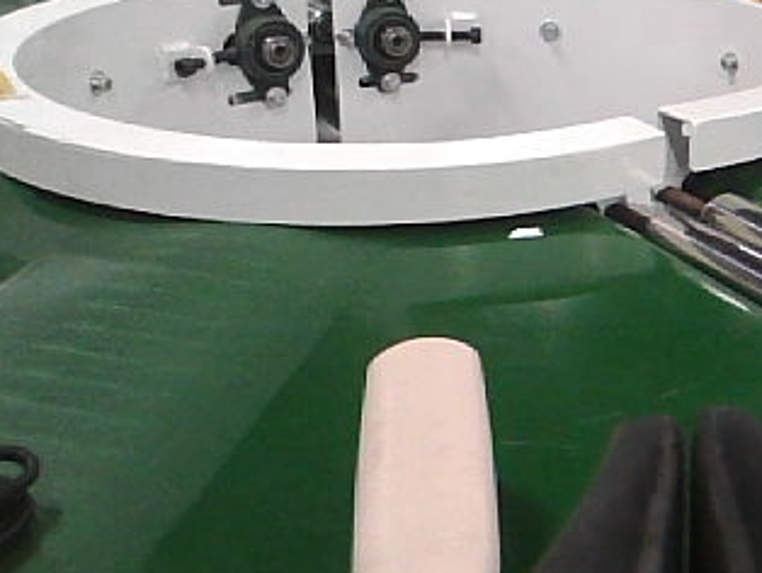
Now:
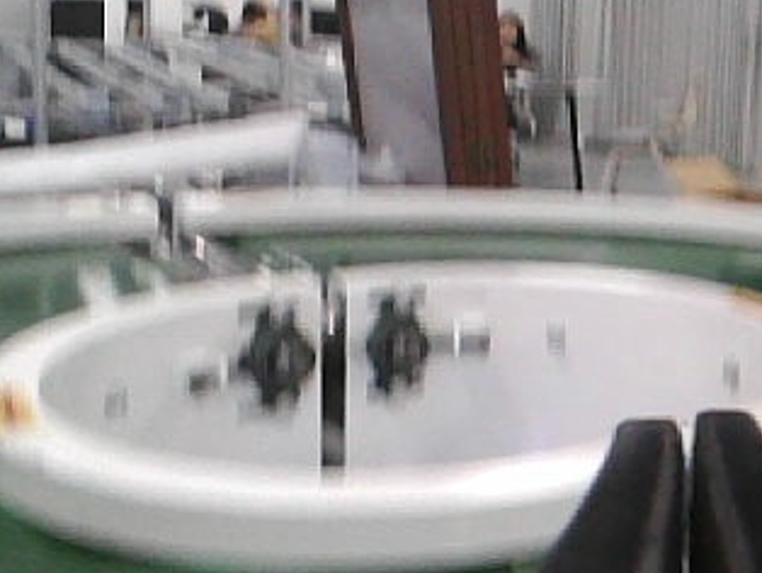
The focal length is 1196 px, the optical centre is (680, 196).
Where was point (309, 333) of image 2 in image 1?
[295, 25]
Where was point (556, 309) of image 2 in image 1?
[548, 1]
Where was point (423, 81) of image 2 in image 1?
out of view
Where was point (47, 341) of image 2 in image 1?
[22, 20]
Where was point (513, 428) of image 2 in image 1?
[508, 121]
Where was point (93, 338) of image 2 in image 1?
[70, 19]
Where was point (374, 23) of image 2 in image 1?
out of view
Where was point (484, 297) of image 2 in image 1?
out of view
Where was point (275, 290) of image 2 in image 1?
out of view
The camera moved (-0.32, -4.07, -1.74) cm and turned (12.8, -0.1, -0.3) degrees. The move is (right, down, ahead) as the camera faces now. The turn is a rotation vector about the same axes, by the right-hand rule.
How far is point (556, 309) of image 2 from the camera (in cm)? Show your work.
In image 1: (548, 1)
Lens distortion: small
Corrected for the turn = (548, 1) rotated by (-12.8, 0.1, 0.3) degrees = (552, 269)
Parallax in y = 269 - 309 = -40 px
Pixels from centre = 269 - 196 = 73 px
Depth = (focal length * move down - pixels from centre * move ahead) / parallax = (1196 * (-4.07) - 73 * (-1.74)) / (-40) = (-4867.72 - (-127.02)) / (-40) = -4740.7 / (-40) = 118.5 cm
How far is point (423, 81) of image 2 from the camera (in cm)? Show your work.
In image 1: out of view, so can't triangulate
Estimated depth ≈ 221.8 cm
